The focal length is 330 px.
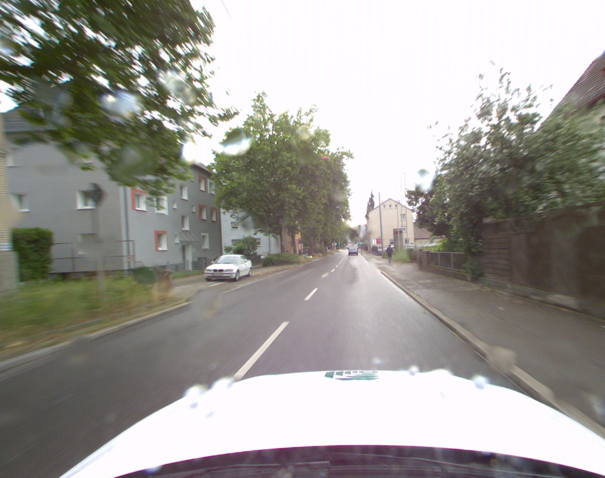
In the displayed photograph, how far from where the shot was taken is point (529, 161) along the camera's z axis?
30.8ft

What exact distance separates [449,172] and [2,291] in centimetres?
1102

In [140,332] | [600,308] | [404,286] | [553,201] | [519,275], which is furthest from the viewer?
[404,286]

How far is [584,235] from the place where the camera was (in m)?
5.37

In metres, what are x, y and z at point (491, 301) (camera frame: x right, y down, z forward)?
(4.61, 1.50, 7.31)

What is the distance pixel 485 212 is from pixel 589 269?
463 centimetres

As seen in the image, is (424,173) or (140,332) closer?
(140,332)

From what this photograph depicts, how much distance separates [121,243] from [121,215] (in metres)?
1.75

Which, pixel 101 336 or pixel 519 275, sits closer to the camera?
pixel 101 336

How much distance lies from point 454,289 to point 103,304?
9.26 meters

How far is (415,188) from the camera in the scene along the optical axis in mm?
14705

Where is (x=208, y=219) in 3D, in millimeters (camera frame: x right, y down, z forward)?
(-9247, -1912, 34971)

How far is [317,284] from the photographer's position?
14134mm

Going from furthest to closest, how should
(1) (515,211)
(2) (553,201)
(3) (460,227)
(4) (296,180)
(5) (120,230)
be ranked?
(4) (296,180), (5) (120,230), (3) (460,227), (1) (515,211), (2) (553,201)

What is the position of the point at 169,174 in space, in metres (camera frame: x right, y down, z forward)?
(-4.03, -1.97, 10.91)

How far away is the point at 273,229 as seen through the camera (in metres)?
33.8

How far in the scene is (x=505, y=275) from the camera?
8.58 metres

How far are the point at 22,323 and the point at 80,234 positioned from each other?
63.2 ft

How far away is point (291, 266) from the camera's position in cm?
2827

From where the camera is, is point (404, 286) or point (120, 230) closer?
point (404, 286)

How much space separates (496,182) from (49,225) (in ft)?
84.3

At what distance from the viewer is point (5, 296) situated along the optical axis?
266 inches

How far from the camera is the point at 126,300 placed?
332 inches
